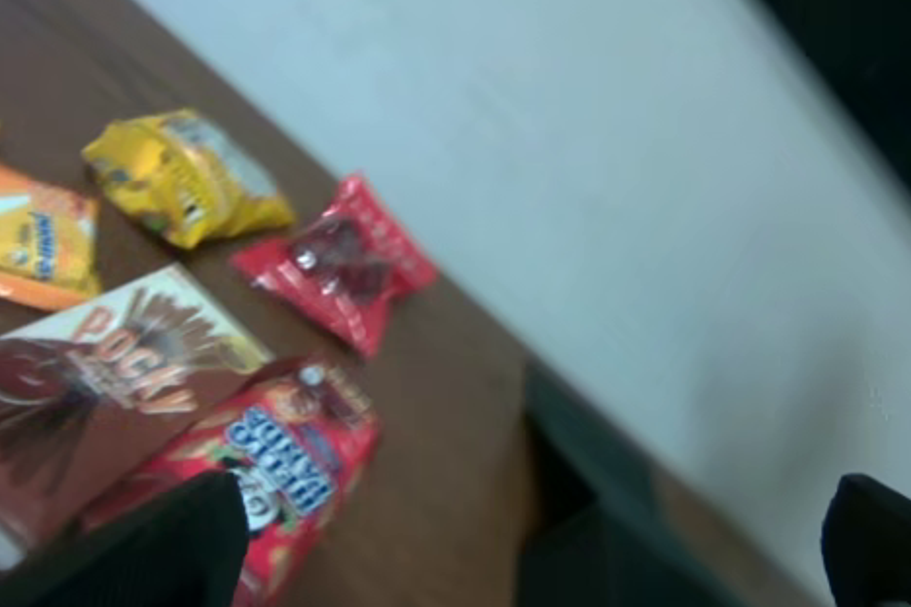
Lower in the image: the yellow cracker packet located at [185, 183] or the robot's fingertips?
The robot's fingertips

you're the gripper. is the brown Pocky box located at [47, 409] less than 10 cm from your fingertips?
No

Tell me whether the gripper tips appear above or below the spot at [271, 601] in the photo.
Above

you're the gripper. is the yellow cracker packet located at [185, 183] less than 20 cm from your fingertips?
No

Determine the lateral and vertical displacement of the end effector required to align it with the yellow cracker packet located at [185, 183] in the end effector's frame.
Left 19.8 cm and down 3.6 cm

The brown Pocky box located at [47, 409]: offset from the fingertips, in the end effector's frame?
Left 18.9 cm, down 8.1 cm and forward 12.8 cm

